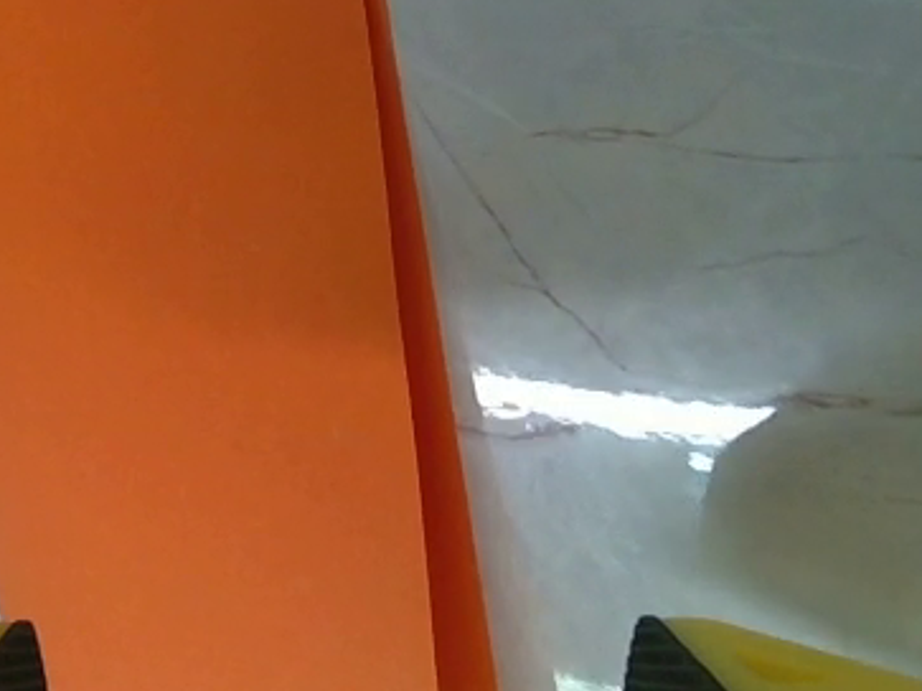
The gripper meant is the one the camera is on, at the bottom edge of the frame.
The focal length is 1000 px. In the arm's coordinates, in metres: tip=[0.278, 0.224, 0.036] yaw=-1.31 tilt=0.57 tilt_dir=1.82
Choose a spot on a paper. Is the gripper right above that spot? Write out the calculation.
Paper: at (151, 313)
Going straight down, the gripper lands at: (464, 508)
Gap right in the image ≈ -0.045 m
Gap up in the image ≈ 0.014 m
Image right, in the arm's axes = (cos(yaw), sin(yaw)) = (cos(-1.31), sin(-1.31)) = (0.258, -0.966)
Image up, in the arm's axes = (-sin(yaw), cos(yaw)) = (0.966, 0.258)
Move = gap right · image right + gap up · image up = -0.045 · (0.258, -0.966) + 0.014 · (0.966, 0.258) = (0.002, 0.047) m
Target = tip + move = (0.278, 0.224) + (0.002, 0.047) = (0.280, 0.271) m
Distance to move = √(0.002² + 0.047²) = 0.047 m
Lined up (within 0.02 m)? 0.047 ≥ 0.02, so no
